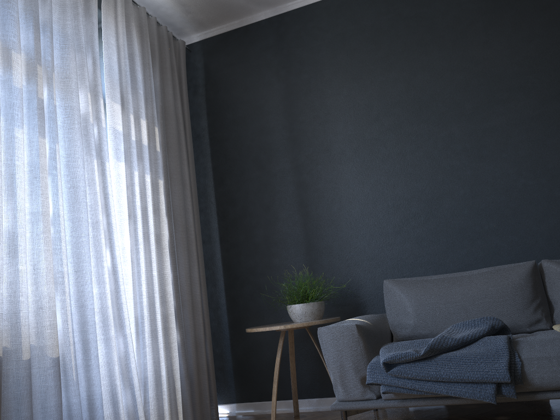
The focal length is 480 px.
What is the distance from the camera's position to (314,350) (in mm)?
3342

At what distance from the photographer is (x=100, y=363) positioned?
7.40 ft

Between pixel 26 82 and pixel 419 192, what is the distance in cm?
237

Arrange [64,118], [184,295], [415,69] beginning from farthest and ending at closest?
1. [415,69]
2. [184,295]
3. [64,118]

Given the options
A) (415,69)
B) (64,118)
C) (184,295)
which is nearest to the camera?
(64,118)

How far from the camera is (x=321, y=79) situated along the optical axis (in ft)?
11.8

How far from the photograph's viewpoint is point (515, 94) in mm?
3114

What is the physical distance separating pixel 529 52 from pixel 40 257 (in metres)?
3.08

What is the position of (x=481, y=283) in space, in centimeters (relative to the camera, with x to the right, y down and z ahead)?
(113, 36, 271)

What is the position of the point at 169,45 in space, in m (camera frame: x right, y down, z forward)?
(-0.80, -1.25, 3.51)

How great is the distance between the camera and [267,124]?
12.1ft

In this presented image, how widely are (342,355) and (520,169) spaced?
169cm

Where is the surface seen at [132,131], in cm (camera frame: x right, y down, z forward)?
(-86, -50, 282)

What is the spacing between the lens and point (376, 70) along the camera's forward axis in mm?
3455

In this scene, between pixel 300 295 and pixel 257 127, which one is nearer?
pixel 300 295

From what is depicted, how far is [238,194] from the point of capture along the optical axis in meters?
3.70

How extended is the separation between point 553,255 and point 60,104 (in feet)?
9.44

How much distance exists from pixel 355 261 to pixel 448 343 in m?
1.14

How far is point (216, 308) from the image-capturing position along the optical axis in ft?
11.9

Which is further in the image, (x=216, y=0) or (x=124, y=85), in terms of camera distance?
(x=216, y=0)

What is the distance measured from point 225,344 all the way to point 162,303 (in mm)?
881

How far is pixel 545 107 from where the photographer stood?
3.04 m

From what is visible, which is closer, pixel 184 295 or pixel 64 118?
pixel 64 118
